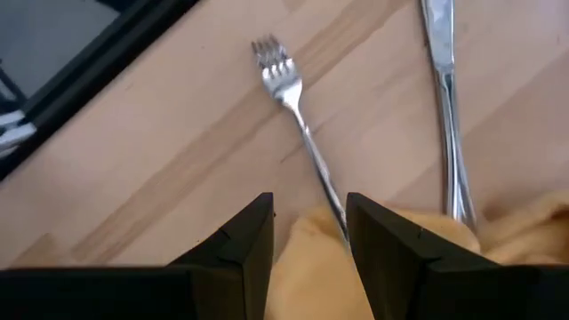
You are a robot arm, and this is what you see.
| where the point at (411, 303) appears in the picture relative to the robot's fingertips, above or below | below |
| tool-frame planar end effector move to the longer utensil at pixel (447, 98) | right 3.9 in, up 1.1 in |
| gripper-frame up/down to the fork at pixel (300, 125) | up 0.3 in |
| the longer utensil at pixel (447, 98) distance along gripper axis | 4.0 in |
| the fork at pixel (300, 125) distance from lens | 7.9 in |
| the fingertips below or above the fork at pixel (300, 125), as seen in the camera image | below |
